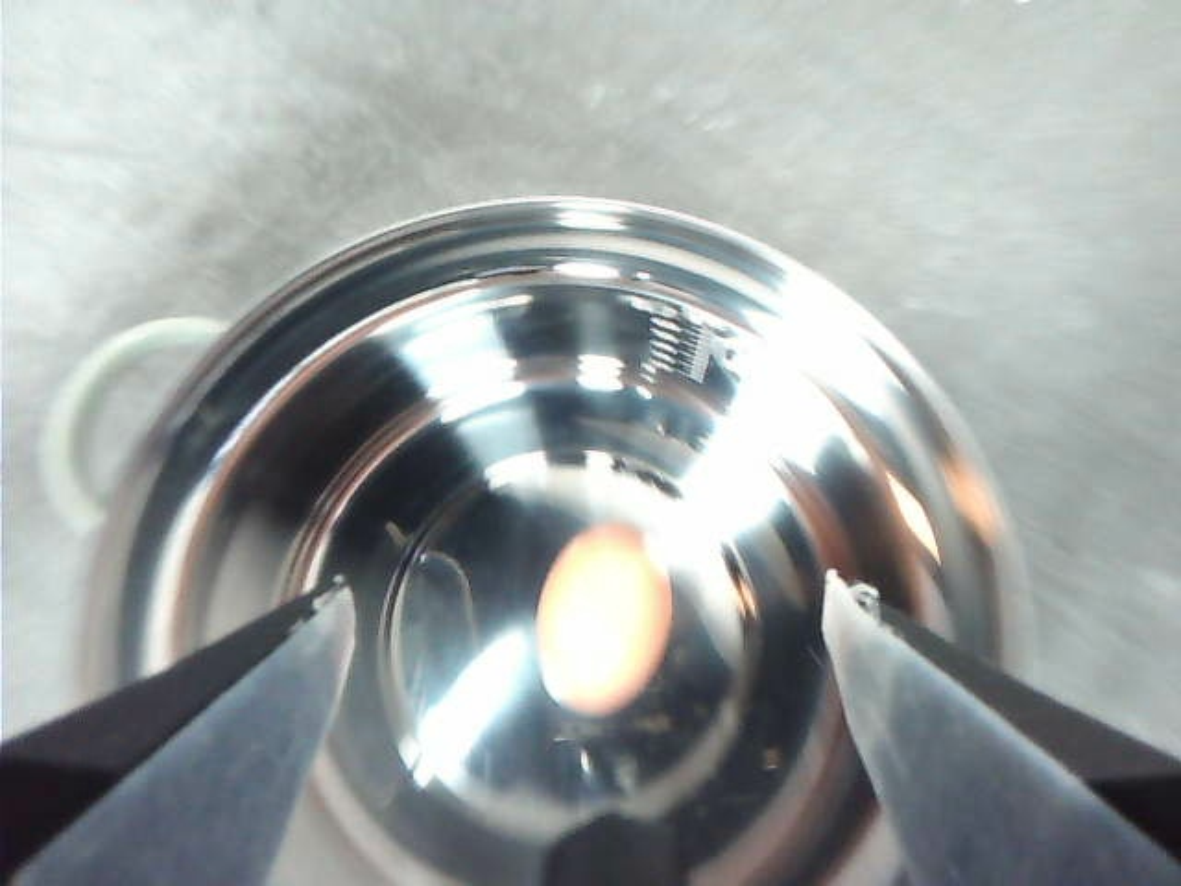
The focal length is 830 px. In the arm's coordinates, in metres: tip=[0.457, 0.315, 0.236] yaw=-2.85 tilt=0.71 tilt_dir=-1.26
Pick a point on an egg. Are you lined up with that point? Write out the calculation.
Egg: at (604, 619)
Where the gripper would land if it went straight down: (607, 667)
Offset right in the picture ≈ -0.001 m
Offset up in the picture ≈ 0.015 m
Picture right, in the arm's axes = (cos(yaw), sin(yaw)) = (cos(-2.85), sin(-2.85)) = (-0.958, -0.287)
Picture up, in the arm's axes = (-sin(yaw), cos(yaw)) = (0.287, -0.958)
Move = offset right · picture right + offset up · picture up = -0.001 · (-0.958, -0.287) + 0.015 · (0.287, -0.958) = (0.005, -0.014) m
Goal = tip + move = (0.457, 0.315) + (0.005, -0.014) = (0.462, 0.301) m
Length of the move = √(0.005² + (-0.014)²) = 0.015 m
Lined up (within 0.02 m)? 0.015 < 0.02, so yes
